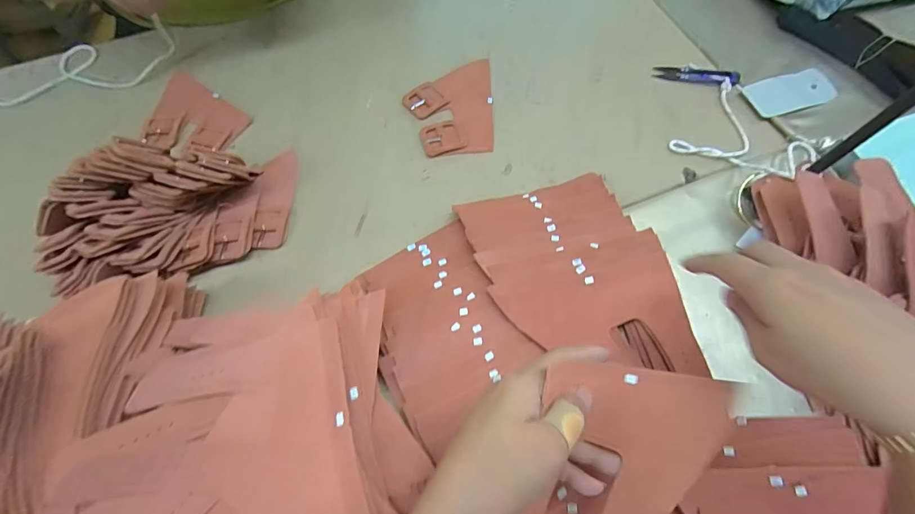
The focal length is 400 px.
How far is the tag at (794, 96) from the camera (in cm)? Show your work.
Edges: (749, 102), (831, 81)
Actual span ≈ 10.3 cm
Apparent span = √((831 - 749)² + (102 - 81)²) = 85 px
Depth = focal length · actual span / apparent span = 400 · 10.3 / 85 = 48.5 cm
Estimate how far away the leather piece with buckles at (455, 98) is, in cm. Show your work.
Edges: (473, 61), (473, 153)
Actual span ≈ 11.7 cm
Apparent span = 153 - 61 = 92 px
Depth = focal length · actual span / apparent span = 400 · 11.7 / 92 = 50.9 cm
